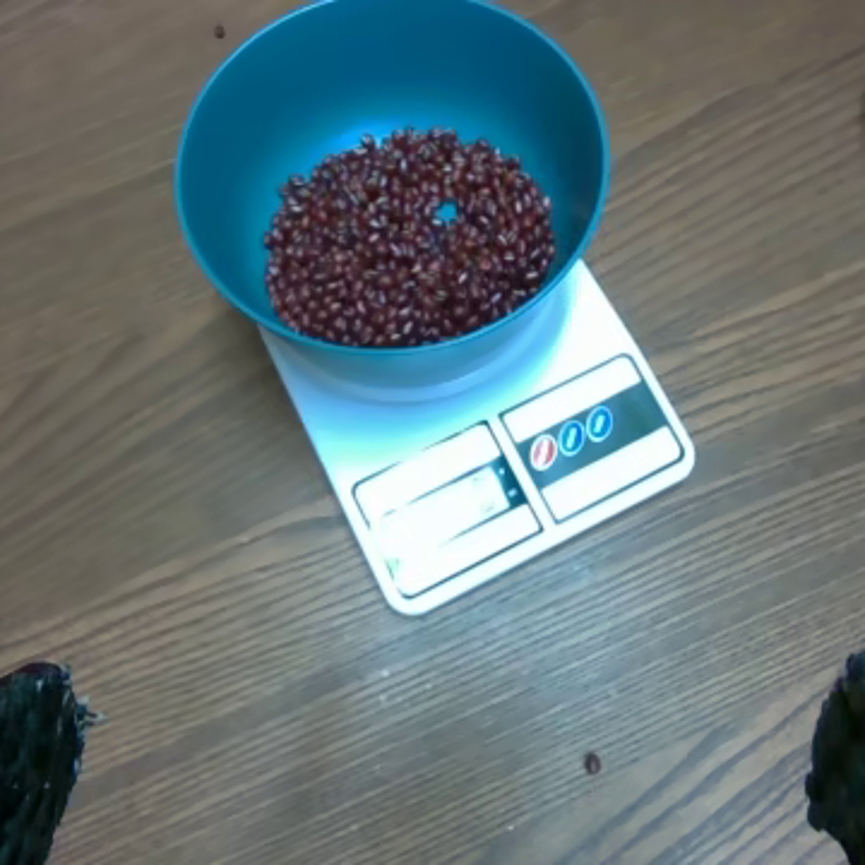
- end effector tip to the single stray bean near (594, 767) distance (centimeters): 25.8
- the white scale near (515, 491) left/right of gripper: right
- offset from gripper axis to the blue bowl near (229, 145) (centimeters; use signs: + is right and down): [-9.7, -3.7]
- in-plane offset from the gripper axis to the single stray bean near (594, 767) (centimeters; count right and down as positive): [5.7, 19.5]
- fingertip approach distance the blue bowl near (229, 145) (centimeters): 27.8
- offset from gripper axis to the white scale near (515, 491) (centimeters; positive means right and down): [2.5, 10.2]
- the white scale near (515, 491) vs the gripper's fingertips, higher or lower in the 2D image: higher
